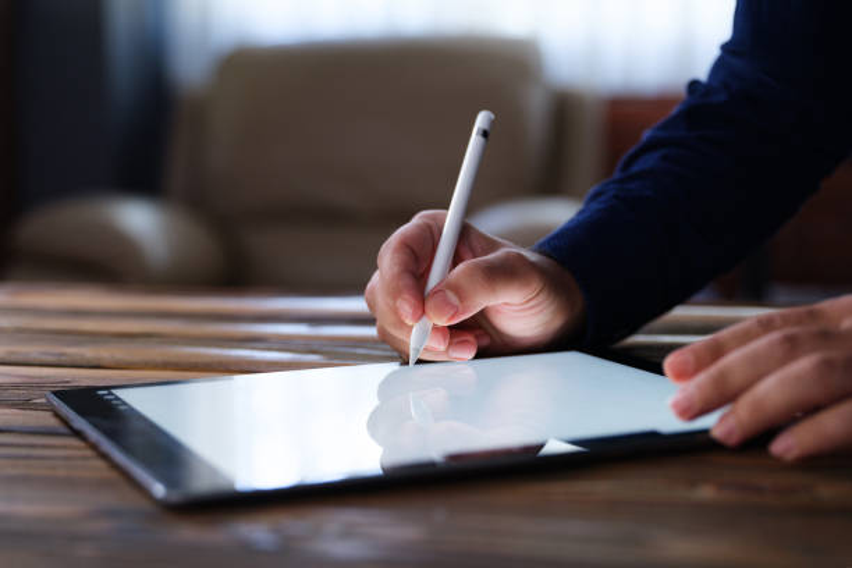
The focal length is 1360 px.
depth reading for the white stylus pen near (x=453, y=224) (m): 0.8
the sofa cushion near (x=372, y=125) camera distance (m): 2.4
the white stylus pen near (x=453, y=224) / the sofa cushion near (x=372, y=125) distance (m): 1.6
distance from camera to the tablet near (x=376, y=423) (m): 0.6
